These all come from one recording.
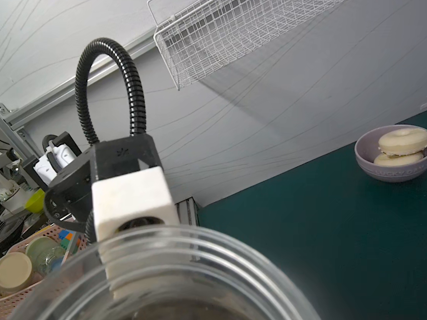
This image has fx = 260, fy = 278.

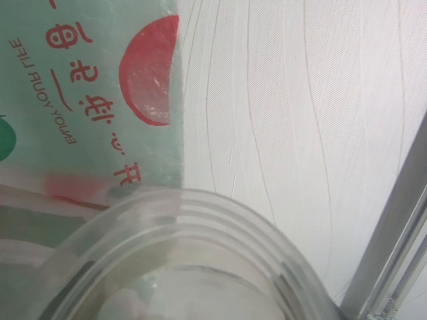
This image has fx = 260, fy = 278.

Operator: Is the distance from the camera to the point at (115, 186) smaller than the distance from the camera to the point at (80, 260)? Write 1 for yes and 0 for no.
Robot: 0
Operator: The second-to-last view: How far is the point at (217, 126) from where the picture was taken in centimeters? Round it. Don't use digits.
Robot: sixty-seven centimetres
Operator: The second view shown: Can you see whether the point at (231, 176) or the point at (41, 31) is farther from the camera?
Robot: the point at (231, 176)
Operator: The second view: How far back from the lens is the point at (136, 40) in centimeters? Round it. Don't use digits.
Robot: twelve centimetres
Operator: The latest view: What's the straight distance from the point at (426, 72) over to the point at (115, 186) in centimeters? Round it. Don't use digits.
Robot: forty-two centimetres
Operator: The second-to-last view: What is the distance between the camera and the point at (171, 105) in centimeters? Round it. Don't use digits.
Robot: sixty-two centimetres
